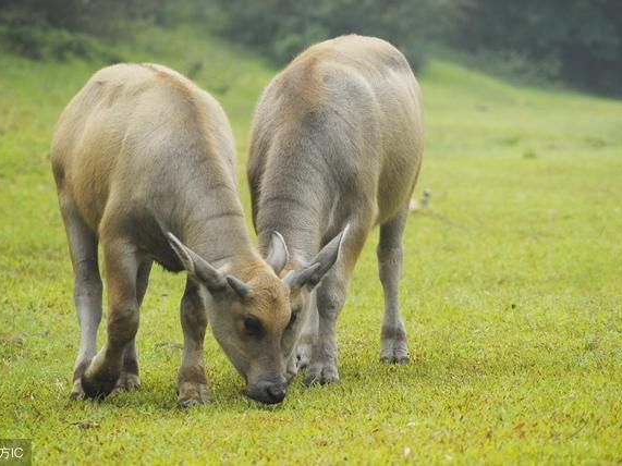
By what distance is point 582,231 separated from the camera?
1313 inches

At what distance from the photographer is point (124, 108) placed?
51.7 ft

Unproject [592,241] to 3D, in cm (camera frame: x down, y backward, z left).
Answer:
(12, -3122, -420)

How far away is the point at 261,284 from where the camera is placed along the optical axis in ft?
44.0

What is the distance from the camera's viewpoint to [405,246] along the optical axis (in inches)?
1190

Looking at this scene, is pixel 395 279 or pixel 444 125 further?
pixel 444 125

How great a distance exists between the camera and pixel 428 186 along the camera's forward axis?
42251 millimetres

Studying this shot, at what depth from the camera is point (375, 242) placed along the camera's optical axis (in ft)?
104

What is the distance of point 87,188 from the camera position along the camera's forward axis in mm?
15687

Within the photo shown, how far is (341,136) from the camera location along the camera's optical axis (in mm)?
16578

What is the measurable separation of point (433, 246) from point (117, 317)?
53.2 ft

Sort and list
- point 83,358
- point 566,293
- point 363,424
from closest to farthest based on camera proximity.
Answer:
point 363,424 < point 83,358 < point 566,293

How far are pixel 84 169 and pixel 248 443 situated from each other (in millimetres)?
4134

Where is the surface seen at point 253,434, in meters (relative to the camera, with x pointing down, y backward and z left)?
(1.22, -12.61, 0.35)

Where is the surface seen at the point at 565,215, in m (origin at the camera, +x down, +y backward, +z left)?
(-0.32, -36.59, -4.47)

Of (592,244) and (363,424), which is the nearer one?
(363,424)

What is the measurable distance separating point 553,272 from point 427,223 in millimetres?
7805

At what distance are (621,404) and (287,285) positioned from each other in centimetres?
232

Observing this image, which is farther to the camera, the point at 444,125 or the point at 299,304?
the point at 444,125

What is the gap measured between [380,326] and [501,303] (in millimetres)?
2269

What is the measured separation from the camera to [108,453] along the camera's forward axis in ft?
39.6

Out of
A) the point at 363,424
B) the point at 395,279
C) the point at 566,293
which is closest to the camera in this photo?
the point at 363,424

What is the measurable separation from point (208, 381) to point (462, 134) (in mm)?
47718
